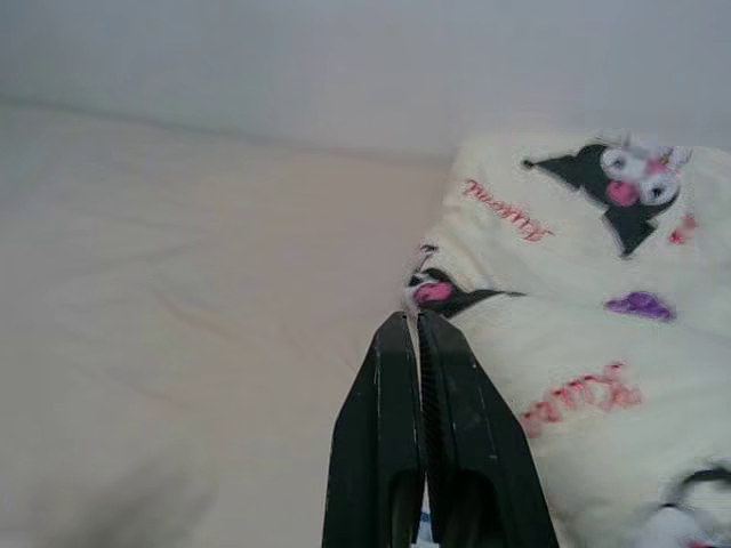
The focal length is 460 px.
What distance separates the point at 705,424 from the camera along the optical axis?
1.056 feet

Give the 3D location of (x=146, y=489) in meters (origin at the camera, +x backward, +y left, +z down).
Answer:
(-0.402, 0.193, 0.196)

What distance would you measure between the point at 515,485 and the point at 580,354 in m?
0.357

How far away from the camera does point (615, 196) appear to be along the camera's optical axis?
2.071 feet

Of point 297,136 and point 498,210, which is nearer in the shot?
point 498,210

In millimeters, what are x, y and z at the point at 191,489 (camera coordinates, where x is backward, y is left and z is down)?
(-402, 153, 195)

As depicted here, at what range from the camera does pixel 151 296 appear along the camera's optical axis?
59.4 cm

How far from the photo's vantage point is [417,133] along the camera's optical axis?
2.754ft

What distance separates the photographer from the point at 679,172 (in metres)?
0.646

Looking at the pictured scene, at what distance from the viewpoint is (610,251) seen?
576 mm

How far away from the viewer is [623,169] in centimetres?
65.4

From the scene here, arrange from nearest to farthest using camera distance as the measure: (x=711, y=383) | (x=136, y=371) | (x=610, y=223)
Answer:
(x=711, y=383)
(x=136, y=371)
(x=610, y=223)

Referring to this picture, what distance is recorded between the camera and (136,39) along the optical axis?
2.914 feet

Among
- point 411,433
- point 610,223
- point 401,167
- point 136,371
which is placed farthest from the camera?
point 401,167

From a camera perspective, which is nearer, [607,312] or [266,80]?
[607,312]

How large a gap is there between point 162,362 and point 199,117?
2.034 ft

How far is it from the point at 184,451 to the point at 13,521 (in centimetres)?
13.9

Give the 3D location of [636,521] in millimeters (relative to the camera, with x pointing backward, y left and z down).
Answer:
(-299, -178, 166)

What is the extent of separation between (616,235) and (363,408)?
615mm

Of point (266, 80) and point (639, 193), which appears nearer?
point (639, 193)

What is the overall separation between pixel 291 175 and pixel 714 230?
2.112ft

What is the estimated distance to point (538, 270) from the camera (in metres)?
0.546

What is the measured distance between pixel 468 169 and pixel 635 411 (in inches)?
17.12
